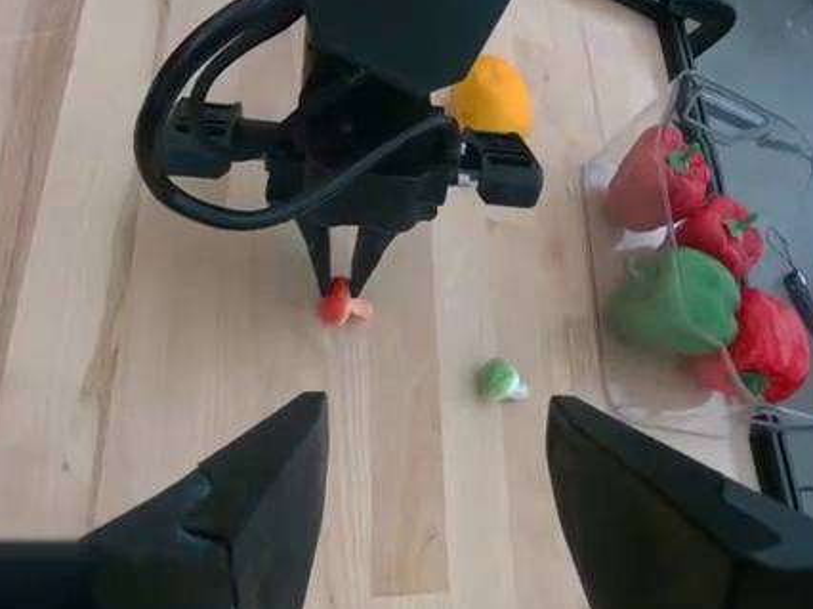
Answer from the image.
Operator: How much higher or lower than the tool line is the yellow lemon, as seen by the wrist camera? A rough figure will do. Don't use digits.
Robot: four centimetres up
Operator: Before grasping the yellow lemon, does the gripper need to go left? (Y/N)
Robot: N
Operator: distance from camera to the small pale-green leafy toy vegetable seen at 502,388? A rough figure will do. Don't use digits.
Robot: thirty-nine centimetres
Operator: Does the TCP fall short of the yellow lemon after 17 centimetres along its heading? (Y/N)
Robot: Y
